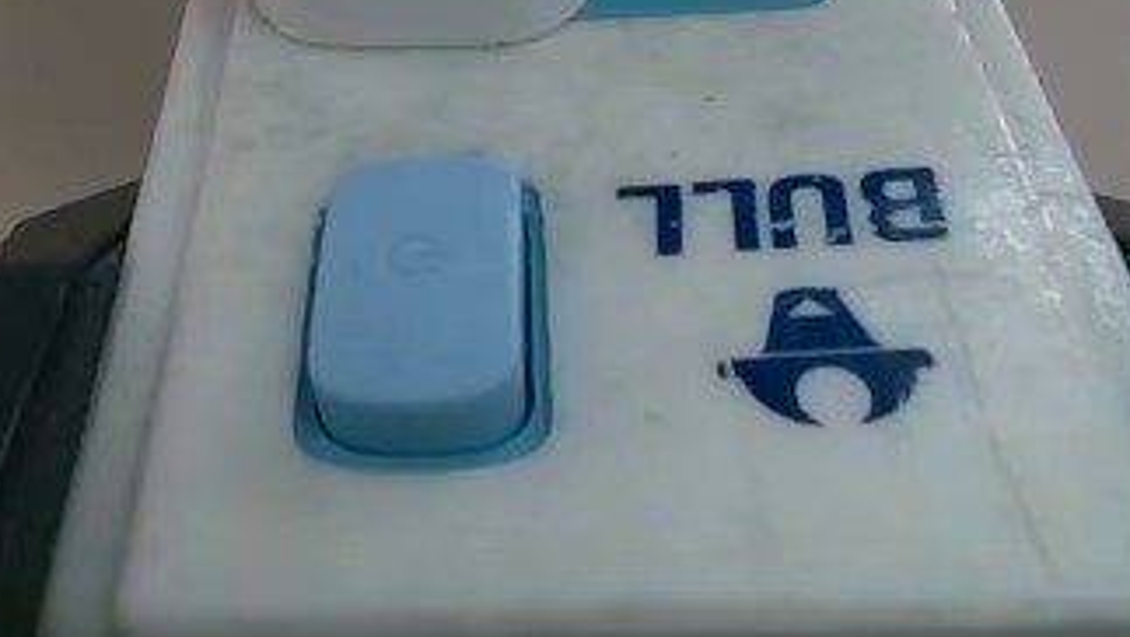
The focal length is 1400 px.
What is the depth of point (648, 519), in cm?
6.4
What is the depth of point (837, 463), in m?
0.066
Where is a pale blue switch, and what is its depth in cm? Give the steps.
Position in the image: (418, 313)
Edges: (306, 309), (540, 309)
Apparent span = 540 - 306 = 234 px
Physical span ≈ 1.2 cm
Depth = focal length · physical span / apparent span = 1400 · 1.2 / 234 = 7.2 cm
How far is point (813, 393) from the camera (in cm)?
6.8
